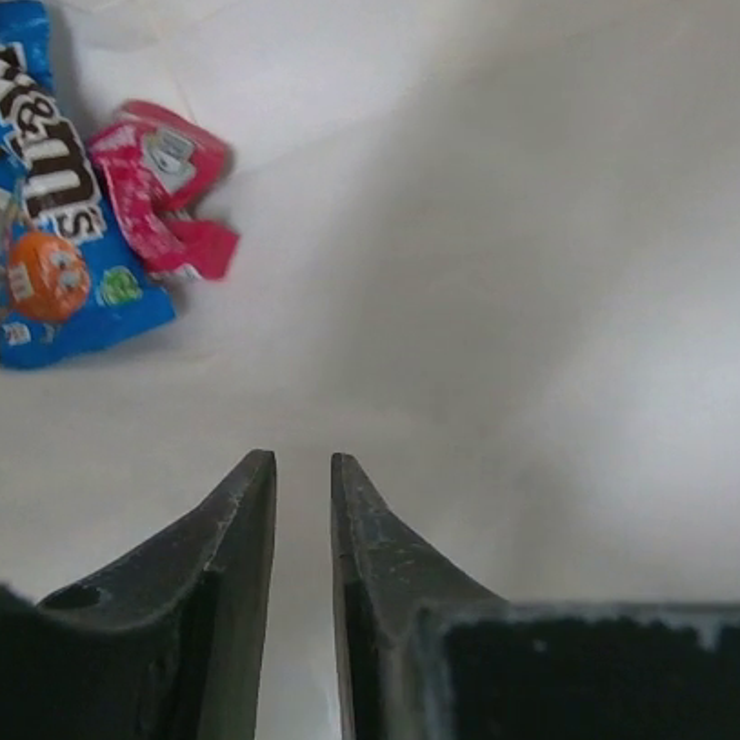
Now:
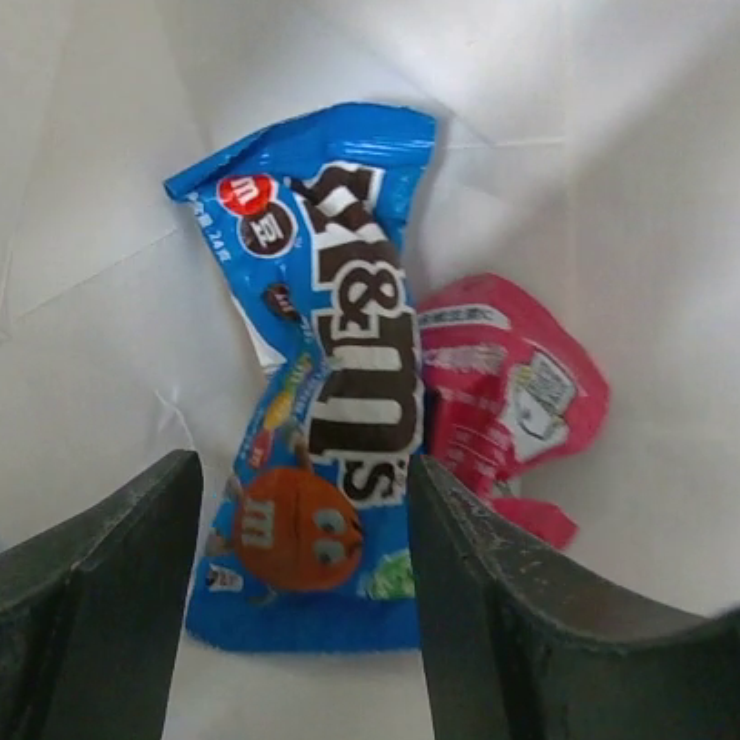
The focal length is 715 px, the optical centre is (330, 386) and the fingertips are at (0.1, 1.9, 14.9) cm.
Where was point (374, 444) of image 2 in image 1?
[68, 200]
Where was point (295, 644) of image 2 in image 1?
[71, 352]
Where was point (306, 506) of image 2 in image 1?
[43, 255]
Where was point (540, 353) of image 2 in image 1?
[162, 128]
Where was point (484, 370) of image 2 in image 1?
[127, 144]
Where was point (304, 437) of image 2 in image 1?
[25, 212]
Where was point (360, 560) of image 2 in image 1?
[90, 279]
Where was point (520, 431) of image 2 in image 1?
[162, 173]
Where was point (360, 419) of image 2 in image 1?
[55, 188]
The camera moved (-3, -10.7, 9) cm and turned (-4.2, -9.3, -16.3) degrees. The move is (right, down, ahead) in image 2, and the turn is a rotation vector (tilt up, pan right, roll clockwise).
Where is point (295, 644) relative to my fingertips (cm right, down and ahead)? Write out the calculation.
Same point in image 1: (71, 352)
Lens distortion: small
With the camera's turn undone = (71, 352) rotated by (4.2, 9.3, 16.3) degrees = (219, 249)
Parallax in y = 249 - 644 = -395 px
Pixels from centre = 249 - 386 = -137 px
Depth = (focal length * move down - pixels from centre * move ahead) / parallax = (715 * (-10.7) - (-137) * 9) / (-395) = (-7650.5 - (-1233)) / (-395) = -6417.5 / (-395) = 16.2 cm
Right of the camera = (x - centre x) * depth / focal length = (295 - 330) * 16.2 / 715 = -0.8 cm
Down from the camera = (y - centre y) * depth / focal length = (644 - 386) * 16.2 / 715 = 5.8 cm
From the fingertips = (right, down, depth) - fingertips = (-0.8, 5.8, 16.2) - (0.1, 1.9, 14.9) = (-0.9, 3.9, 1.3) cm
Between the fingers? no
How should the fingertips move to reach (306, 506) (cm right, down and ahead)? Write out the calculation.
Same point in image 1: (43, 255)
Lens distortion: small
With the camera's turn undone = (43, 255) rotated by (4.2, 9.3, 16.3) degrees = (218, 150)
Parallax in y = 150 - 506 = -356 px
Pixels from centre = 150 - 386 = -236 px
Depth = (focal length * move down - pixels from centre * move ahead) / parallax = (715 * (-10.7) - (-236) * 9) / (-356) = (-7650.5 - (-2124)) / (-356) = -5526.5 / (-356) = 15.5 cm
Right of the camera = (x - centre x) * depth / focal length = (306 - 330) * 15.5 / 715 = -0.5 cm
Down from the camera = (y - centre y) * depth / focal length = (506 - 386) * 15.5 / 715 = 2.6 cm
From the fingertips = (right, down, depth) - fingertips = (-0.5, 2.6, 15.5) - (0.1, 1.9, 14.9) = (-0.6, 0.7, 0.6) cm
Between the fingers? yes
